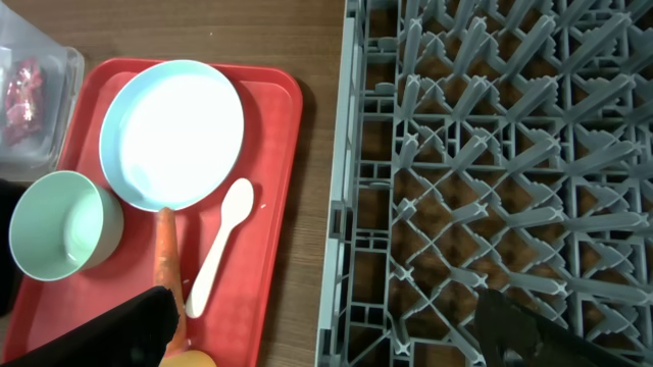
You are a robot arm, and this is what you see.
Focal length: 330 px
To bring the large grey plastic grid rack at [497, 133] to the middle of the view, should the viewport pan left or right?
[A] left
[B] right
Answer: B
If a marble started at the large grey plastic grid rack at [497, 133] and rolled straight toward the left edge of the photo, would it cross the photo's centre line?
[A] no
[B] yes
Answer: B
